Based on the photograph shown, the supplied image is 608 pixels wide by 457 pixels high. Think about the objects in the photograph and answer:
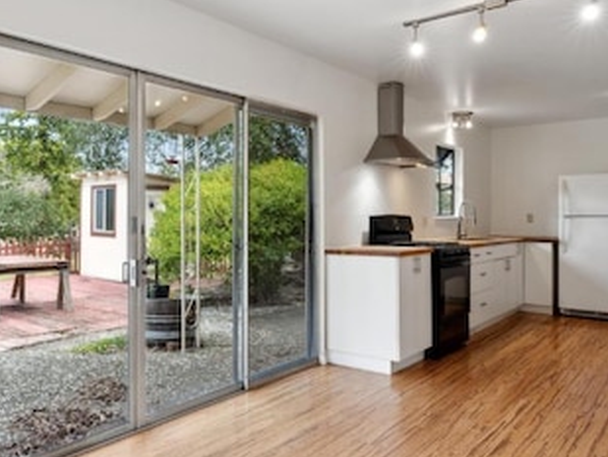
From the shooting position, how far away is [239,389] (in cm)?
388

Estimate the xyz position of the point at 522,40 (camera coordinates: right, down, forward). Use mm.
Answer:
(1552, -1356, 4097)

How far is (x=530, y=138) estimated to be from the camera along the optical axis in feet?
25.9

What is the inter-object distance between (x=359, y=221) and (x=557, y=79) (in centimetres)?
225

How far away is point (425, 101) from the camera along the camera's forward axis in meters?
6.14

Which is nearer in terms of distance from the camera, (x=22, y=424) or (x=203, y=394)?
(x=22, y=424)

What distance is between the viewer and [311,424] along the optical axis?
330cm

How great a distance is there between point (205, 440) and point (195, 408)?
49 centimetres

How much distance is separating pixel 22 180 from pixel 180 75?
114 centimetres

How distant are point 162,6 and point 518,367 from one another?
3.82 meters

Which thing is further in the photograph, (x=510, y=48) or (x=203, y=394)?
(x=510, y=48)

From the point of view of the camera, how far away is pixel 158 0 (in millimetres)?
3144

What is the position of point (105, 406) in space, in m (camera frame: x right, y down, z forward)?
(-1.12, 0.99, 3.04)

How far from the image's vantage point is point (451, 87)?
5.57 meters

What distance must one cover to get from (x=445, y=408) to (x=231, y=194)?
1.99 meters

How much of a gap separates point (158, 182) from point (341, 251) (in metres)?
1.77

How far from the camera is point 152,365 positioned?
3.41 m

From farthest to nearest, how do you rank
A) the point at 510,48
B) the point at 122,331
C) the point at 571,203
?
the point at 571,203
the point at 510,48
the point at 122,331

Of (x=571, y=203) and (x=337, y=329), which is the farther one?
(x=571, y=203)

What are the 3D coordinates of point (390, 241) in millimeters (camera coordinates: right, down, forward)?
(774, 112, 5192)

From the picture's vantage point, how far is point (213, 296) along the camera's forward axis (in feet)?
12.5

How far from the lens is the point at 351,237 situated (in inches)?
197

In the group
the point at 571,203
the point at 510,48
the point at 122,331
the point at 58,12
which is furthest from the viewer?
the point at 571,203
